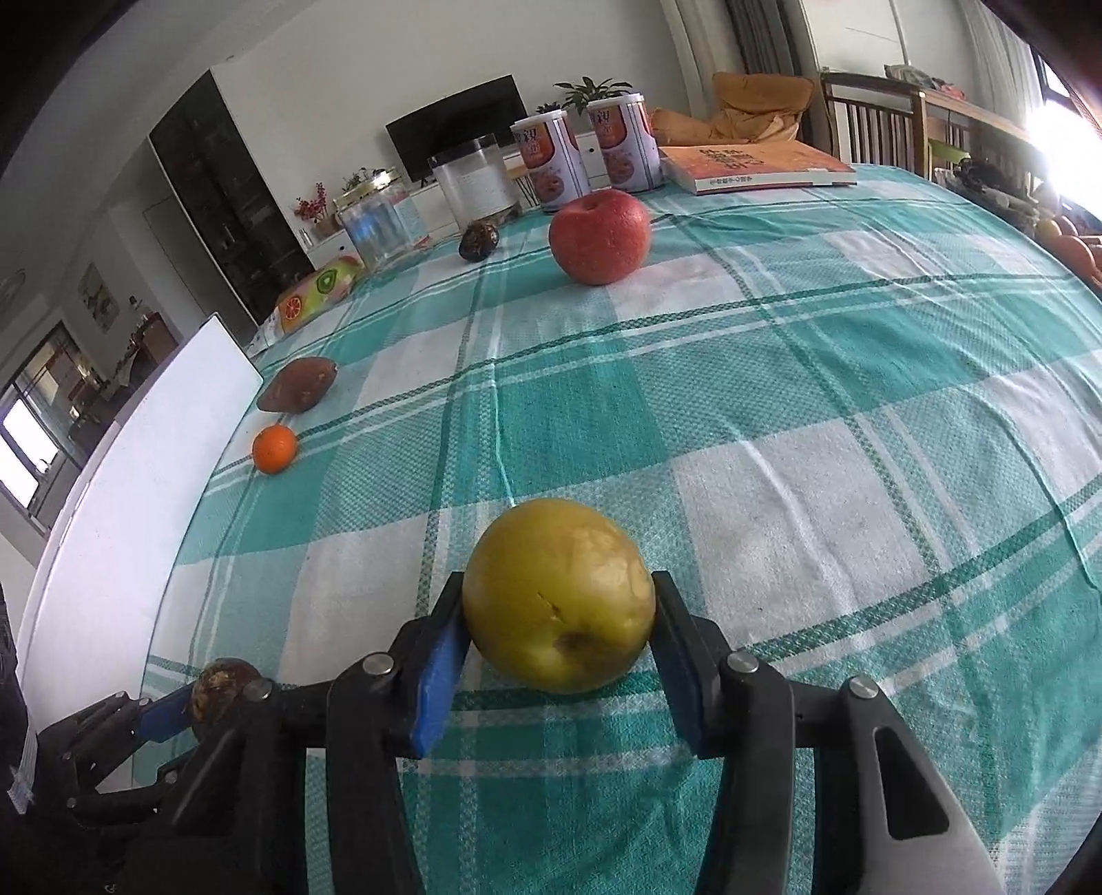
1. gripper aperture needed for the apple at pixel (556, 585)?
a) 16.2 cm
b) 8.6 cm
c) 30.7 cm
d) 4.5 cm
d) 4.5 cm
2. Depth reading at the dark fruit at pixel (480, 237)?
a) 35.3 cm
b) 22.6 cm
a) 35.3 cm
